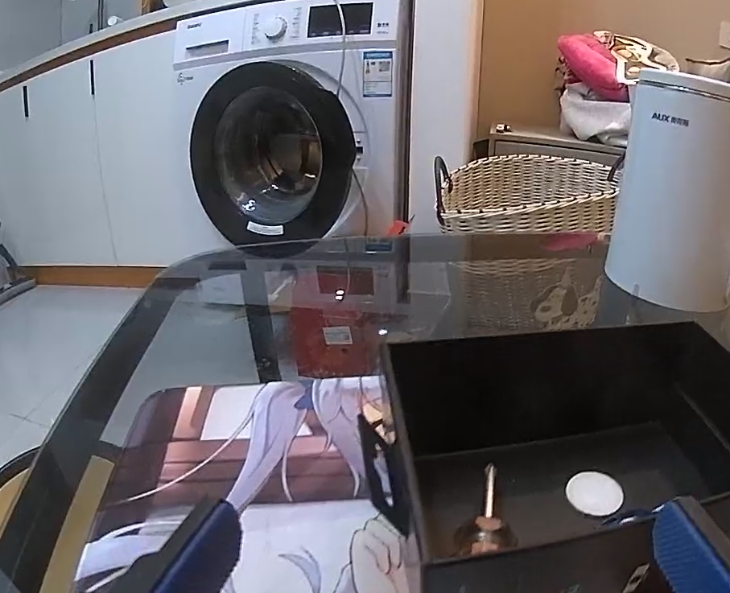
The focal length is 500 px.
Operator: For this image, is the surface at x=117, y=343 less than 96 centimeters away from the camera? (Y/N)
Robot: Y
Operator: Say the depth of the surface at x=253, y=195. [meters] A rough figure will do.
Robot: 1.29 meters
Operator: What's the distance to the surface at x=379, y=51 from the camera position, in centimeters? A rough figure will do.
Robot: 105 centimeters
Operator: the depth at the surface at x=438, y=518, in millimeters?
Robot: 223 millimeters
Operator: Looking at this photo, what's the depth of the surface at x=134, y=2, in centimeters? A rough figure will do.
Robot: 177 centimeters
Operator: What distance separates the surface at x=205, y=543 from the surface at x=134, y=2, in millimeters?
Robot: 2411 millimeters
